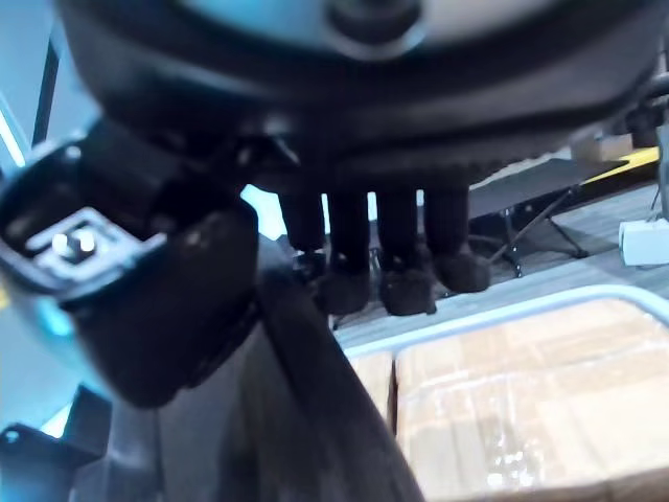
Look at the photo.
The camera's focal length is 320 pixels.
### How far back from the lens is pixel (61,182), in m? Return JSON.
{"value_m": 0.055}

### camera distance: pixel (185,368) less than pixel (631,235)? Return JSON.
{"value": true}

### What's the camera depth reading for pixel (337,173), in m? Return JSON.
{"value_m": 0.065}

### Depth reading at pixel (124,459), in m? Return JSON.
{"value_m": 0.079}

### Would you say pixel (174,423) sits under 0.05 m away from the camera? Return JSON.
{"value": false}

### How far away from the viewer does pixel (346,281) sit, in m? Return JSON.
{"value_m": 0.098}

